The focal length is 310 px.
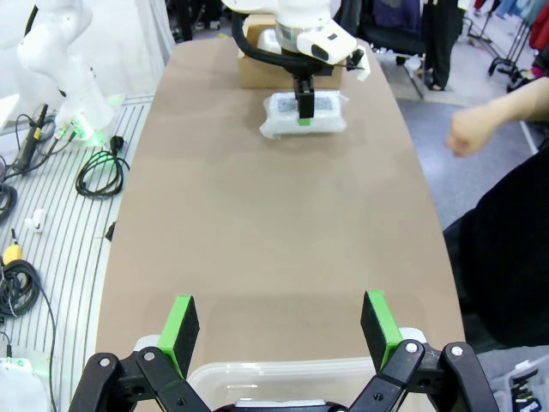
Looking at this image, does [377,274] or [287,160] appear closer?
[377,274]

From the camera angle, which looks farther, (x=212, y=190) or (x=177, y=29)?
(x=177, y=29)

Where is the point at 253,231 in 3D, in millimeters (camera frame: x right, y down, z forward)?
(-35, 30, 520)

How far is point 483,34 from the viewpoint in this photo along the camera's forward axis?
2.943 metres

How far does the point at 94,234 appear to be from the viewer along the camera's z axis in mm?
663

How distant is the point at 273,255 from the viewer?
498 mm

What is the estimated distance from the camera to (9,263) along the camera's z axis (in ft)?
1.886

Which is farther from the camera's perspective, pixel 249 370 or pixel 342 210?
pixel 342 210

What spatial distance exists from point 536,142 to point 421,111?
1221 millimetres

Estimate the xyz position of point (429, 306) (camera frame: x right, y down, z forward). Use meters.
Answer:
(0.250, 0.151, 0.447)

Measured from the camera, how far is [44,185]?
2.433 feet

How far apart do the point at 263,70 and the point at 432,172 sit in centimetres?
147.5

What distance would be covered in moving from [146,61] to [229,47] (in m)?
1.213

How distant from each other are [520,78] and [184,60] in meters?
3.509

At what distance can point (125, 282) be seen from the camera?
18.53 inches

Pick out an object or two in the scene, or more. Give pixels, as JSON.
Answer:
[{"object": "fist", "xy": [472, 134]}]

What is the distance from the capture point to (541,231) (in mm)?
398

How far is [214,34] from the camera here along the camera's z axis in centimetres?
247.1
